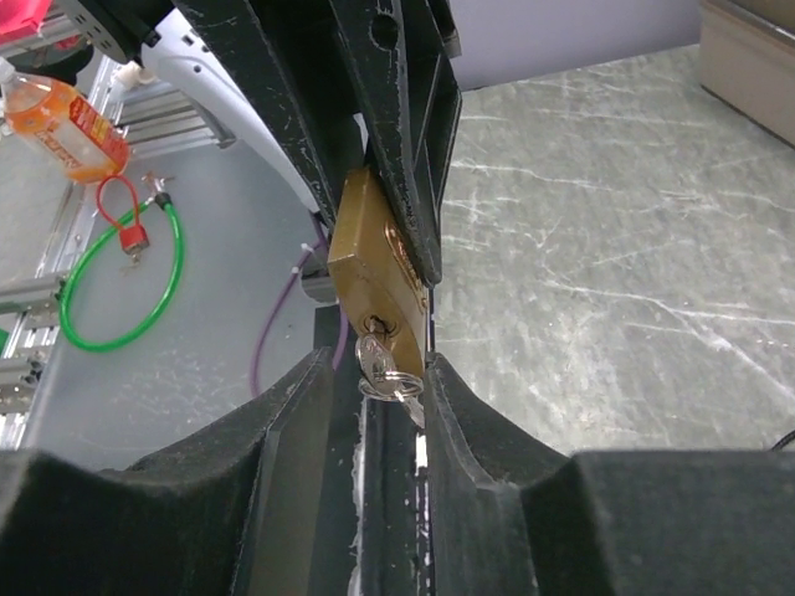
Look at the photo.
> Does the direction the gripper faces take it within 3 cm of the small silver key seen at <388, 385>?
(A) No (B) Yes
B
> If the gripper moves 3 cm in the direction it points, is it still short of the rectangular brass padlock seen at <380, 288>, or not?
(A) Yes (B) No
B
